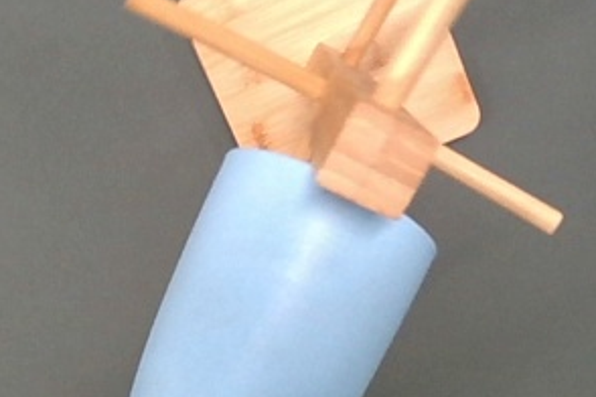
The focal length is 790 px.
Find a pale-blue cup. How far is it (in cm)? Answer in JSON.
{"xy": [294, 286], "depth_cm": 22.7}
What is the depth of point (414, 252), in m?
0.242
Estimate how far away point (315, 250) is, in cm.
22.9
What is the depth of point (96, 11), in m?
0.531
